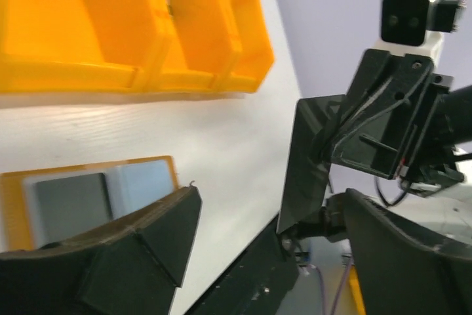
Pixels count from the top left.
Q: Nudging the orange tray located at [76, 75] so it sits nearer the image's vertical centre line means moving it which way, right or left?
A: right
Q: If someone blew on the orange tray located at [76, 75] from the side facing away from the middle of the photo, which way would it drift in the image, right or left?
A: right
